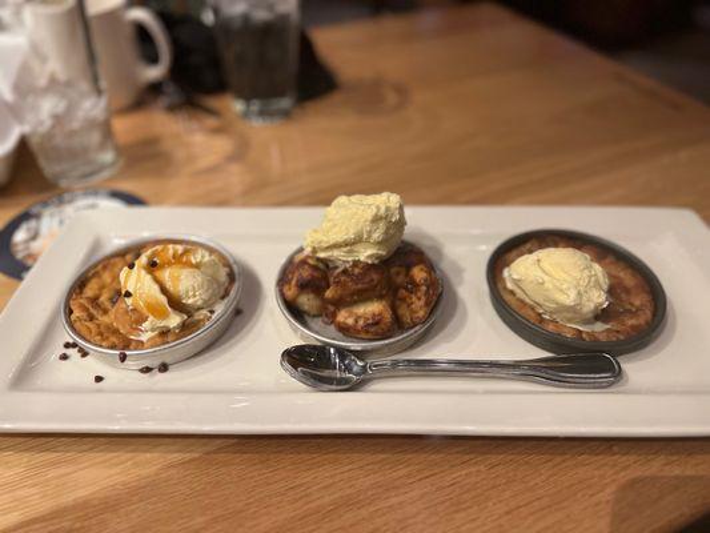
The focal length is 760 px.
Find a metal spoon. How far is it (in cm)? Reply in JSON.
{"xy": [356, 371], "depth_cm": 40.3}
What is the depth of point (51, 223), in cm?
53.1
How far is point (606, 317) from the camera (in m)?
0.426
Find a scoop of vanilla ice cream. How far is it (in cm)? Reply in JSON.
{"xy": [172, 284], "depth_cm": 41.4}
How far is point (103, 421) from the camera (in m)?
0.379
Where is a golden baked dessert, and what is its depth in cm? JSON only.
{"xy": [149, 295], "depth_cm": 40.8}
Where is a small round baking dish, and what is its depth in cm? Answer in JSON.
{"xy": [172, 347], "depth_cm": 40.3}
